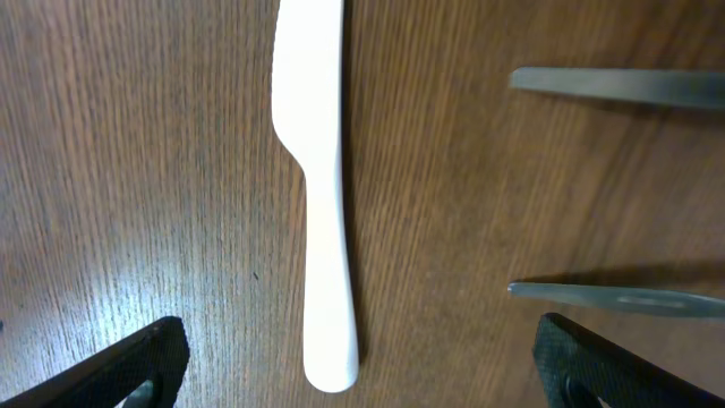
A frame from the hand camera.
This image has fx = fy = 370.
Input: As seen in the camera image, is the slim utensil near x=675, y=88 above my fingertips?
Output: Yes
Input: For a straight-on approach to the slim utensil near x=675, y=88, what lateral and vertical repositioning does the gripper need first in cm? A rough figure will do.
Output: Right: 10 centimeters and up: 5 centimeters
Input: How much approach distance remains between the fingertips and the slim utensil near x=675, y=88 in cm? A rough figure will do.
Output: 6 centimeters
